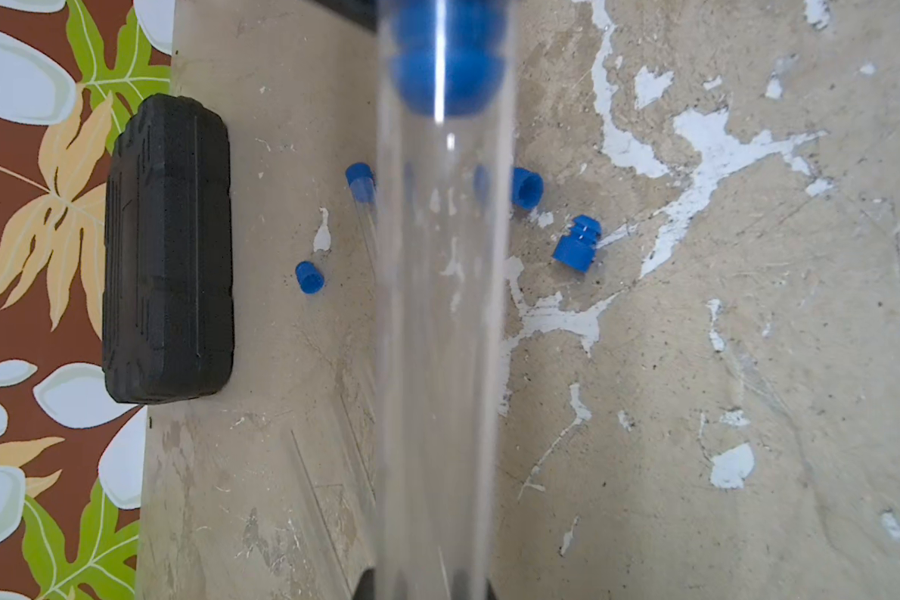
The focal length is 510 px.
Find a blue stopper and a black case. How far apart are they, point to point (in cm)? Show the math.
Blue stopper: at (578, 243), depth ≈ 21.3 cm
Black case: at (169, 205), depth ≈ 41.5 cm
Difference in the image plane ≈ 27.6 cm
Depth difference = 41.5 - 21.3 = 20.2 cm
Straight-line distance = sqrt(difference in the image plane^2 + depth difference^2) = sqrt(27.6^2 + 20.2^2) = 34.2 cm
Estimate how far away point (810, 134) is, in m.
0.171
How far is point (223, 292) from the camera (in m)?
0.437
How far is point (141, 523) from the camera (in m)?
0.558
